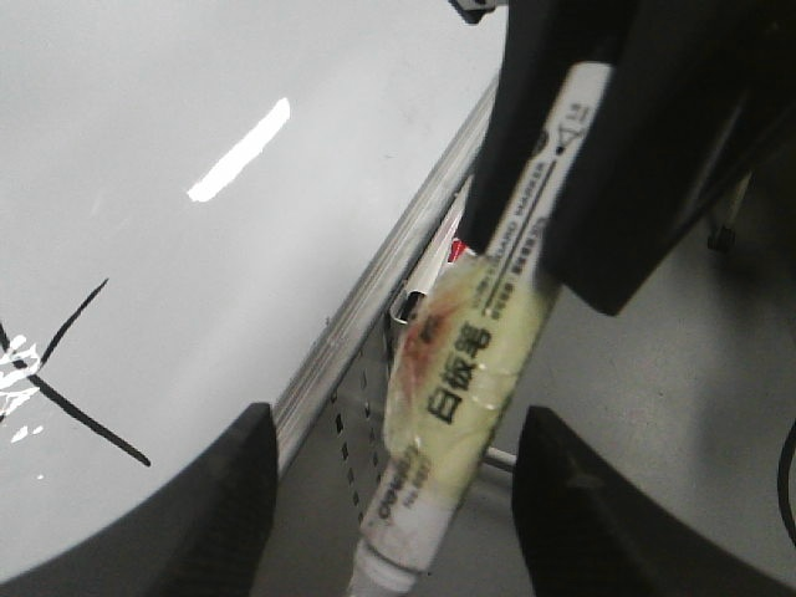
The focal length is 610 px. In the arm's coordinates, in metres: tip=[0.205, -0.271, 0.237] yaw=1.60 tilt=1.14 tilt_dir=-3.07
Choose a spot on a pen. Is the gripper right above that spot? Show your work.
Pen: at (460, 374)
Where the gripper would land: (396, 448)
Offset right in the image: about 0.012 m
Offset up in the image: about 0.009 m
Image right, in the arm's axes = (cos(yaw), sin(yaw)) = (cos(1.60), sin(1.60)) = (-0.029, 1.000)
Image up, in the arm's axes = (-sin(yaw), cos(yaw)) = (-1.000, -0.029)
Move = offset right * image right + offset up * image up = 0.012 * (-0.029, 1.000) + 0.009 * (-1.000, -0.029) = (-0.009, 0.012) m
Goal = tip + move = (0.205, -0.271) + (-0.009, 0.012) = (0.196, -0.259) m
Distance to move = sqrt((-0.009)^2 + 0.012^2) = 0.015 m
Lined up (within 0.02 m)? 0.015 < 0.02, so yes
